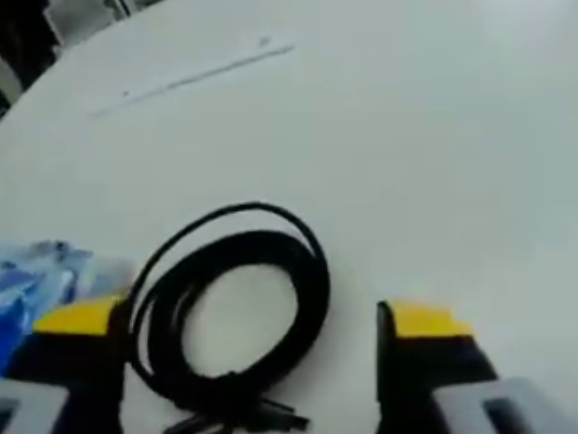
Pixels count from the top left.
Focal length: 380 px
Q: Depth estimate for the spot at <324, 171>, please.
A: roughly 23.9 centimeters
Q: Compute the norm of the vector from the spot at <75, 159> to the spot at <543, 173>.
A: roughly 44.3 centimeters
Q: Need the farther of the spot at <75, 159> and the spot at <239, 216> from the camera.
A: the spot at <75, 159>
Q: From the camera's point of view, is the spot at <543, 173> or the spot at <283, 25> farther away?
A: the spot at <283, 25>
